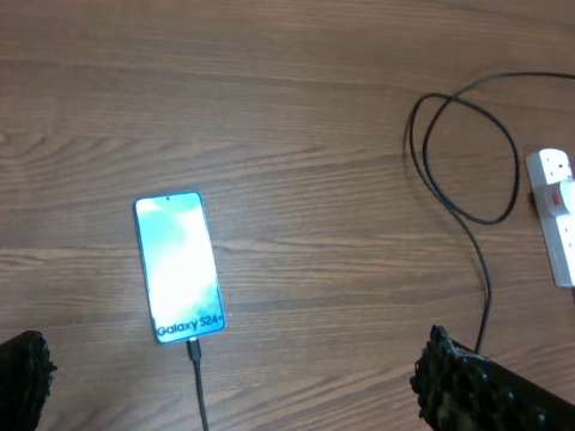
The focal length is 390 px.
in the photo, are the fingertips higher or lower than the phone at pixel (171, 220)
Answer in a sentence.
In the photo, the fingertips appear lower than the phone at pixel (171, 220).
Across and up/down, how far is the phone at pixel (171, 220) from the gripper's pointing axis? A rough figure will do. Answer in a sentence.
The sideways and vertical offset from the gripper's axis to the phone at pixel (171, 220) is 76 mm to the left and 122 mm down.
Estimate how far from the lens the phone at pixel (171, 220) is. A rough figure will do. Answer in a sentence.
Looking through the camera, the phone is about 430 mm away.
